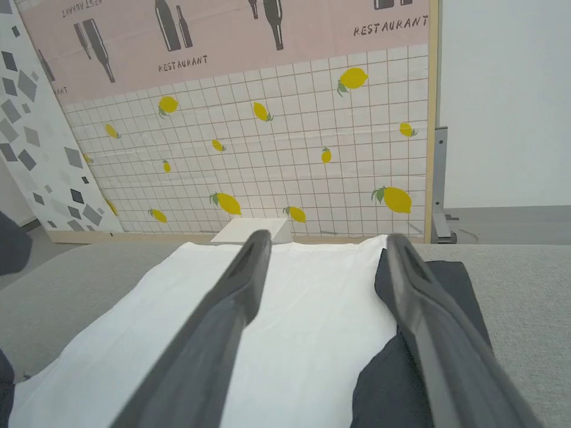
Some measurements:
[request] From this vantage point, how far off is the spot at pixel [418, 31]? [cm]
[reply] 65 cm
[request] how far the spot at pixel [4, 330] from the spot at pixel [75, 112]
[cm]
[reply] 96 cm
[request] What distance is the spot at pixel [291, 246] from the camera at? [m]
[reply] 0.45 m
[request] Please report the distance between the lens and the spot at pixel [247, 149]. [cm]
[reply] 96 cm
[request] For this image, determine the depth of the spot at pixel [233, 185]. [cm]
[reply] 104 cm
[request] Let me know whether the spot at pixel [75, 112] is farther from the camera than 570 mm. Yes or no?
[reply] Yes
